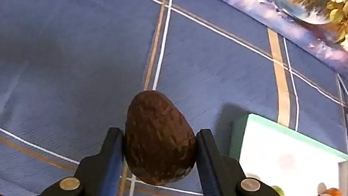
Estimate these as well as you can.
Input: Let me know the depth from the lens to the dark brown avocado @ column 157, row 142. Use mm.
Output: Its depth is about 101 millimeters.
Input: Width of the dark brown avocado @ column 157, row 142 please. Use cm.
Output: About 3.0 centimeters.
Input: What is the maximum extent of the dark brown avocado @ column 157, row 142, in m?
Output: It comes to about 0.043 meters.
